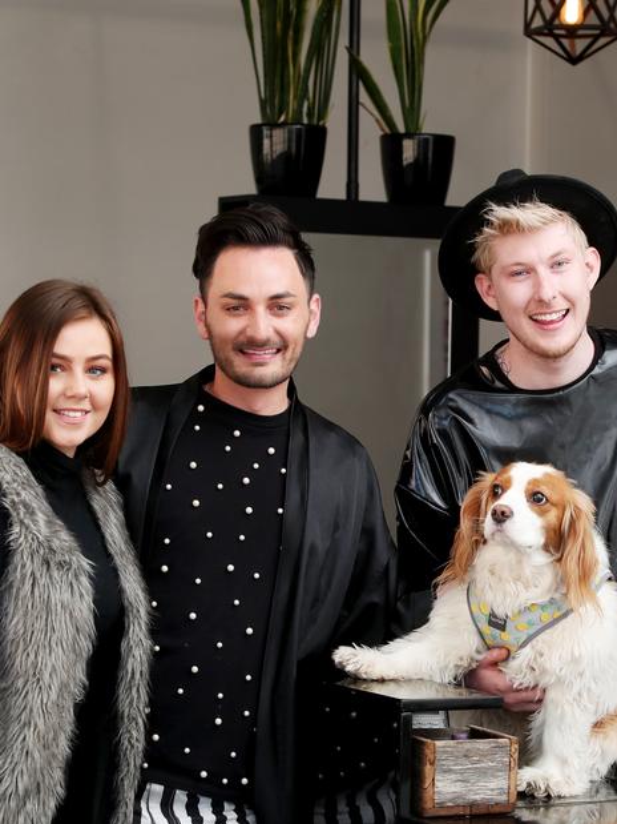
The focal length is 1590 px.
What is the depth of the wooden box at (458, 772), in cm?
272.9
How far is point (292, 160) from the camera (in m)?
5.691
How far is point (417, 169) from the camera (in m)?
5.941
